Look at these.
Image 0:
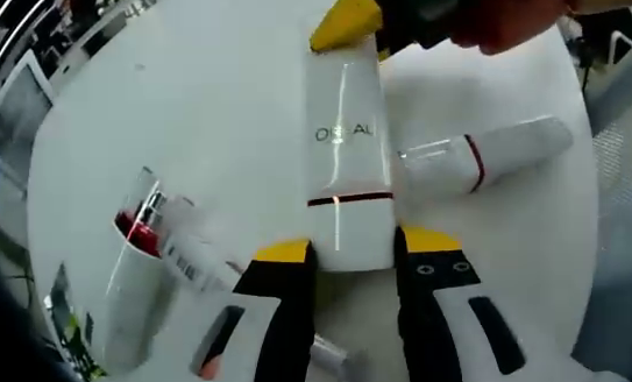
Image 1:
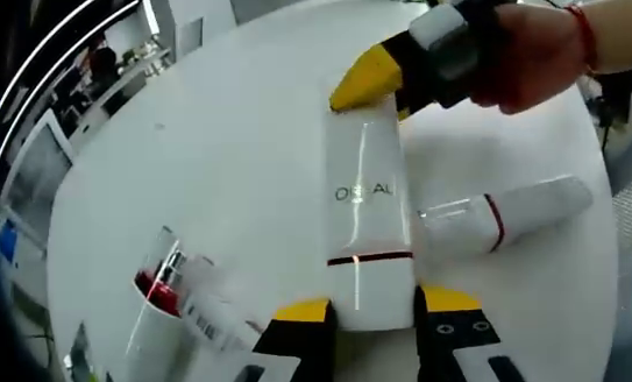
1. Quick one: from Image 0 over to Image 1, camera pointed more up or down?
Up.
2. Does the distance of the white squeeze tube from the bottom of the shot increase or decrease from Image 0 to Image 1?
Decrease.
